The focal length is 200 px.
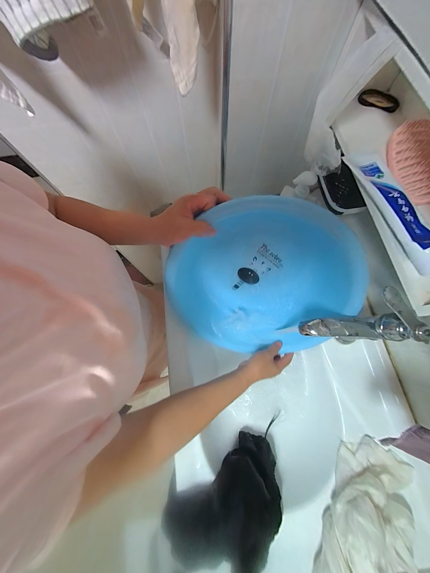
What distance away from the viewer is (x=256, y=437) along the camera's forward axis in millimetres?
470

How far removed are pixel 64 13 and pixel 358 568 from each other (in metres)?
0.83

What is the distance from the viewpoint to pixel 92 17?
27.1cm

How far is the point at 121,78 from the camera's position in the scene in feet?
1.14

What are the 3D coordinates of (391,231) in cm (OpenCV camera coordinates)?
(23.1, -7.3, 25.7)

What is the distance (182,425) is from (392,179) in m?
0.48

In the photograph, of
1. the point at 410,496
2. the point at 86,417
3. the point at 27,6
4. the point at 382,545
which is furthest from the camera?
the point at 410,496

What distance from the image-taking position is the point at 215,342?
488 mm

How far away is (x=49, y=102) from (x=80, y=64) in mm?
93

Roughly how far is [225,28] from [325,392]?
73.3 cm

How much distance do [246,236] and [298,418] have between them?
47.3 centimetres

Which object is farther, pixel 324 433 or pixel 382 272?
pixel 324 433

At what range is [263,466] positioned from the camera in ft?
1.32

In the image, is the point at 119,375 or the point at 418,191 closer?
the point at 119,375

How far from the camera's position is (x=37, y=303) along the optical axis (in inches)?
7.01

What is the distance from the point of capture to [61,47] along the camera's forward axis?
1.025ft

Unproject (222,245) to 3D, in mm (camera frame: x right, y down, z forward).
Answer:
(15, -88, 417)

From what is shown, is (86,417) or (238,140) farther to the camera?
(238,140)

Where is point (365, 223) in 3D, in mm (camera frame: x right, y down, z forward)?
(308, -129, 401)

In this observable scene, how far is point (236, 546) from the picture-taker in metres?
0.32

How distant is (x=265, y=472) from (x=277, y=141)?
27.00 inches

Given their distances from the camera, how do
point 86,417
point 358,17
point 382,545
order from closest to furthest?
point 86,417 → point 358,17 → point 382,545

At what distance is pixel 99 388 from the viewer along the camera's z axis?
205 millimetres
